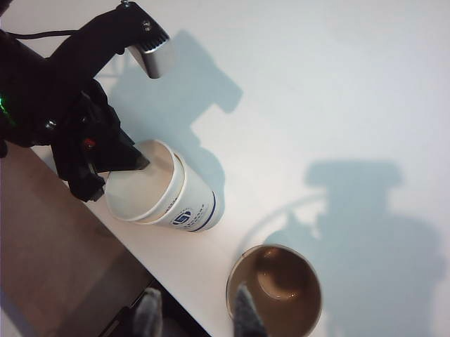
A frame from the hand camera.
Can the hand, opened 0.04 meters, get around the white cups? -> Nope
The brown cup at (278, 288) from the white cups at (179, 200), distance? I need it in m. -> Just about 0.148 meters.
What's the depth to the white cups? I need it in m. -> Depth: 0.263 meters.
